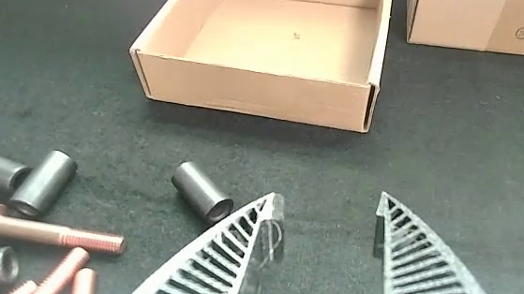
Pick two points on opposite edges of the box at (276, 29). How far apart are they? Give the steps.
Real size ≈ 15.3 cm
Edges: (158, 11), (384, 47)
Size in the image = √((384 − 158)² + (47 − 11)²) = 229 px
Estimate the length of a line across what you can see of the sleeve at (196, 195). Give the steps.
Real size ≈ 1.7 cm
Edges: (189, 204), (211, 181)
Size in the image = √((211 − 189)² + (204 − 181)²) = 32 px
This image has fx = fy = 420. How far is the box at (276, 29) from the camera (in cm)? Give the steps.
Depth = focal length × real size ÷ size in the image = 420 × 15.3 ÷ 229 = 28.1 cm
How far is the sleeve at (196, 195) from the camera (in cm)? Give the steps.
Depth = focal length × real size ÷ size in the image = 420 × 1.7 ÷ 32 = 22.3 cm
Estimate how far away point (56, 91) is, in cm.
29.5
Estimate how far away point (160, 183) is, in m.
0.249
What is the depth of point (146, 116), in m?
0.281
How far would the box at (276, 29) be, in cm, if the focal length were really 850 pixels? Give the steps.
Depth = focal length × real size ÷ size in the image = 850 × 15.3 ÷ 229 = 56.8 cm
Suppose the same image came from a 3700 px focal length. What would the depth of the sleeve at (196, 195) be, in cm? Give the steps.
Depth = focal length × real size ÷ size in the image = 3700 × 1.7 ÷ 32 = 196.6 cm
